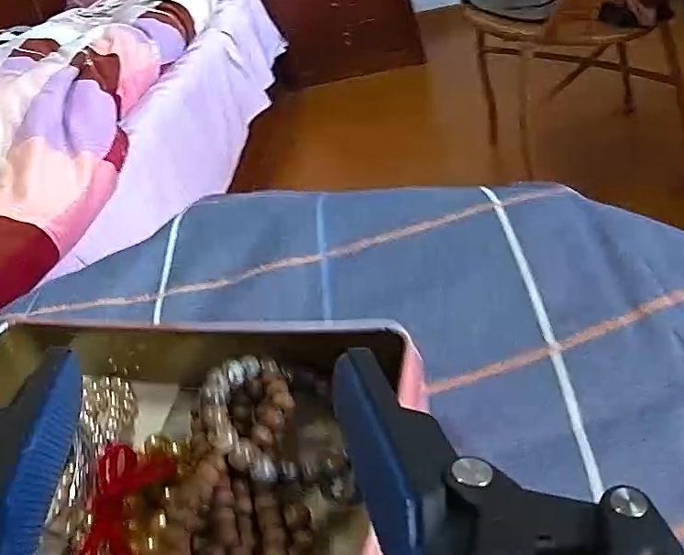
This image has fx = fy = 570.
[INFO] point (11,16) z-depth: 76.9 in
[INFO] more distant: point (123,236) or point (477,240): point (123,236)
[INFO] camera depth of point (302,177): 61.1 in
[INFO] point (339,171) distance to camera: 60.1 in
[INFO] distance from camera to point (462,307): 9.3 in
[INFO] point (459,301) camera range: 9.4 in
